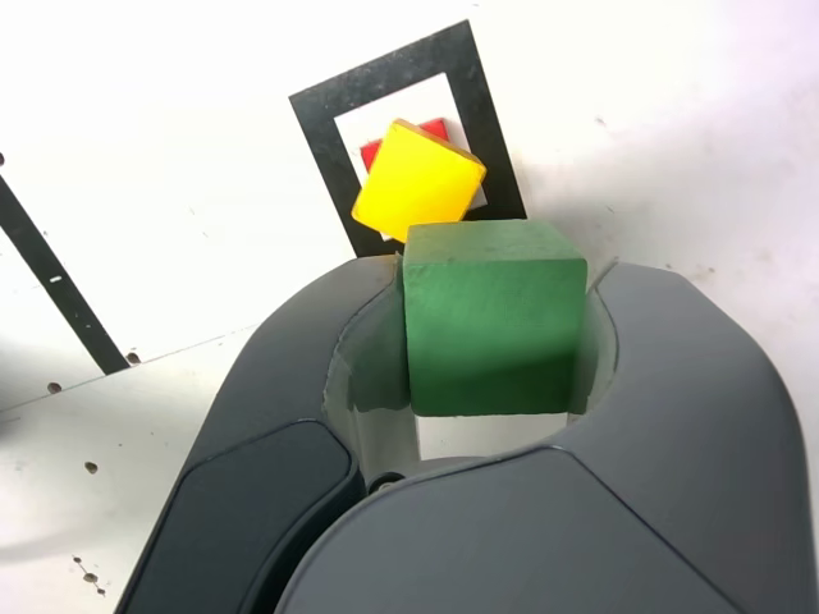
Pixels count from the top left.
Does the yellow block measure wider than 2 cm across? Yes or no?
Yes
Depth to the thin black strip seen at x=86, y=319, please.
~31.3 cm
